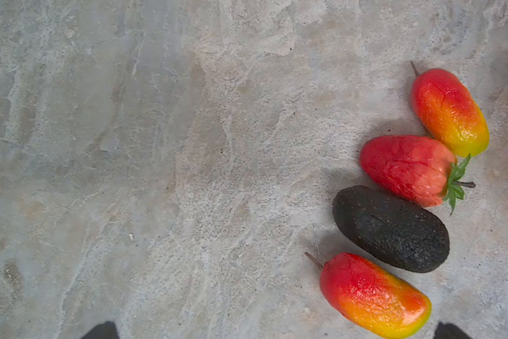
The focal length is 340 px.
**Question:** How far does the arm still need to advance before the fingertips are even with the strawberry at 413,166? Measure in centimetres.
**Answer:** 17.9 cm

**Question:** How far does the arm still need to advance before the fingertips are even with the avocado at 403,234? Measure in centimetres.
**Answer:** 14.3 cm

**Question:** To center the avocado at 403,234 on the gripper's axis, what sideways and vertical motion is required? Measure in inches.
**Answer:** 3.9 in right; 3.7 in down

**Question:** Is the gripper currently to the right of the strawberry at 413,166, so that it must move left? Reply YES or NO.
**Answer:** NO

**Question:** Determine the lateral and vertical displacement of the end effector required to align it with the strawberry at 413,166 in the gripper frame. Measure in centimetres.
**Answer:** 11.3 cm right; 5.7 cm down

